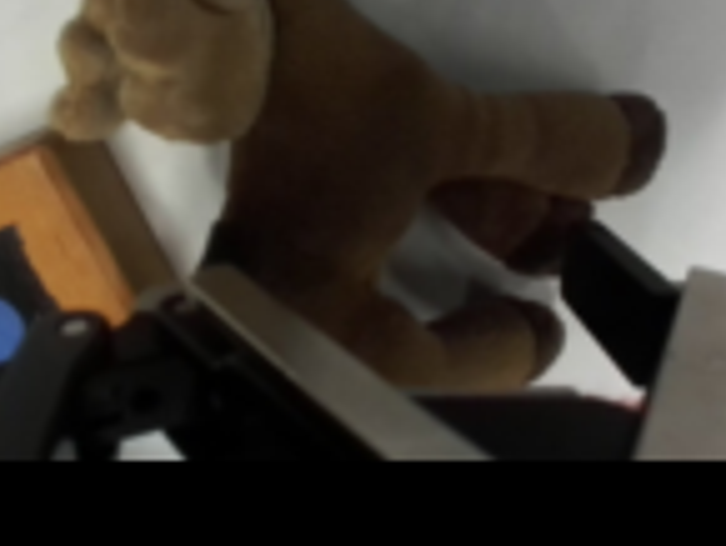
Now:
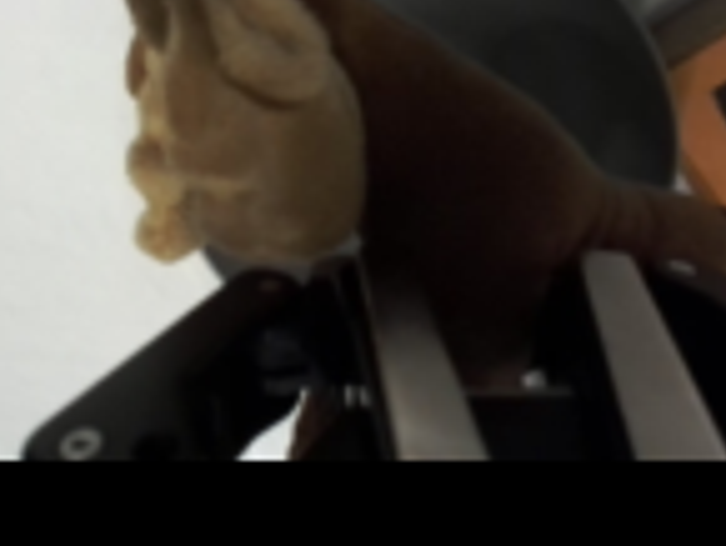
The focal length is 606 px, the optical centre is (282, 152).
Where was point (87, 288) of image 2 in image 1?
out of view
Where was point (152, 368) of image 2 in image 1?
on the gripper
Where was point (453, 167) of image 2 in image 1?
moved
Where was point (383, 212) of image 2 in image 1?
moved
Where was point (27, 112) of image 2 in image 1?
out of view
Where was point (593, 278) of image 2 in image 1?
on the gripper
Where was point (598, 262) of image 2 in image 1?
on the gripper
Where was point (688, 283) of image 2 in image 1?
on the gripper
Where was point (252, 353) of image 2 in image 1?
on the gripper
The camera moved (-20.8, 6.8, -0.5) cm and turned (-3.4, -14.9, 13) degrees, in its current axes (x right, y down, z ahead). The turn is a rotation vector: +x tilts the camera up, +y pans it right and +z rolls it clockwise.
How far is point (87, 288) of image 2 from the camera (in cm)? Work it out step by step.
Match in image 1: out of view, so can't triangulate
Depth ≈ 33.7 cm
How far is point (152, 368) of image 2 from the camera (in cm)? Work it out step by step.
Match in image 1: it moves with the camera, so can't triangulate
Depth ≈ 9.2 cm
